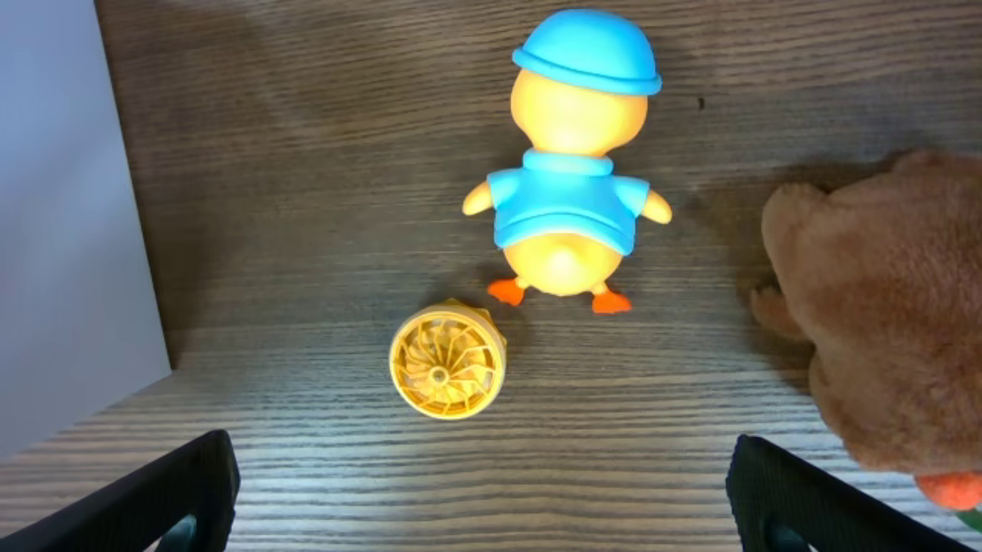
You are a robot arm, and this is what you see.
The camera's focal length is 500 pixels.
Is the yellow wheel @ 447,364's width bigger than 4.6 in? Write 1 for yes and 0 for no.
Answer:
0
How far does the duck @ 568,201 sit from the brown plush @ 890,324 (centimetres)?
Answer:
About 10.6 cm apart.
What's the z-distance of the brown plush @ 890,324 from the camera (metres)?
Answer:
I'd estimate 0.149 m.
